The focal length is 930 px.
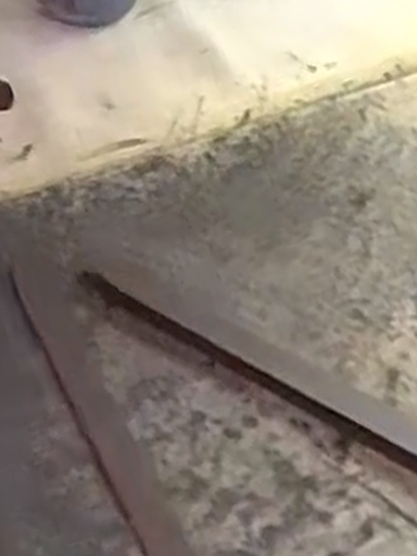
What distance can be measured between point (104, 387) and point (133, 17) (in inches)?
22.28

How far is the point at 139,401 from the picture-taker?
0.80 metres

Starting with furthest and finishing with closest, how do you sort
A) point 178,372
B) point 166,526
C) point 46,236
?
point 46,236 > point 178,372 > point 166,526

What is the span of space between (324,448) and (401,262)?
9.38 inches

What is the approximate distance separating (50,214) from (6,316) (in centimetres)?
13.7

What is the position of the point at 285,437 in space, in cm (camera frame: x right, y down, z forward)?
(6.4, 13.2, 80.4)

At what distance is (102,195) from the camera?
968mm

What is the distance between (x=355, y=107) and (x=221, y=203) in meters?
0.24

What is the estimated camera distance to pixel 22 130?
1031 millimetres

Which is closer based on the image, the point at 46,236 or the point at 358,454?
the point at 358,454

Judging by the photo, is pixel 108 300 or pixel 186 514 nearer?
pixel 186 514

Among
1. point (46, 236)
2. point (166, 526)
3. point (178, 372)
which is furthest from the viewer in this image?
point (46, 236)

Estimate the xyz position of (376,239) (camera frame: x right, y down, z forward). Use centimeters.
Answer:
(17.4, -4.0, 97.0)

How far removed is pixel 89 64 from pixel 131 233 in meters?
0.28

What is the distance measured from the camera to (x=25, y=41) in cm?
112.2

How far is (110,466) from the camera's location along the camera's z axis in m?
0.77

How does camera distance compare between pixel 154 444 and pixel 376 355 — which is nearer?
pixel 154 444

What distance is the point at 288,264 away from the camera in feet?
3.07

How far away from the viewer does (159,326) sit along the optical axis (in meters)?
0.85

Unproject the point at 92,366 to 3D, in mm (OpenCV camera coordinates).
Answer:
(-99, 74, 816)

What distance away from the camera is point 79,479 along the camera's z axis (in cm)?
75.7

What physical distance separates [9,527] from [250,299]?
0.31 meters

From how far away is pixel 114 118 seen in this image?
1058 mm
